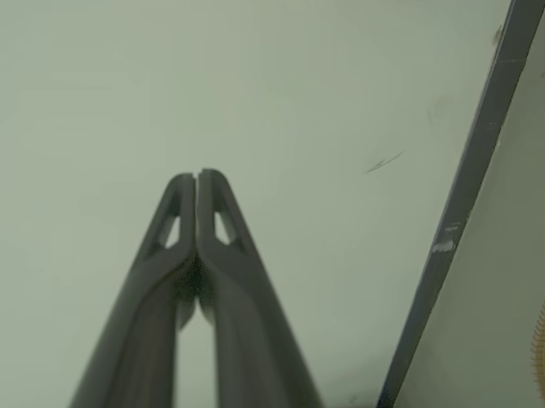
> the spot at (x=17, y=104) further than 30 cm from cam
yes
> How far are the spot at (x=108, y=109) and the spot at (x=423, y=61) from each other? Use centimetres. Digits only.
38.6
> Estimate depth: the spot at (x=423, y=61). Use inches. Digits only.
24.1
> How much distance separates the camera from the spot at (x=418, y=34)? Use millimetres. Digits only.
592
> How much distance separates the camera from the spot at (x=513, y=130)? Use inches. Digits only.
26.0
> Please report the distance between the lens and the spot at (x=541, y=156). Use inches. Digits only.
24.8
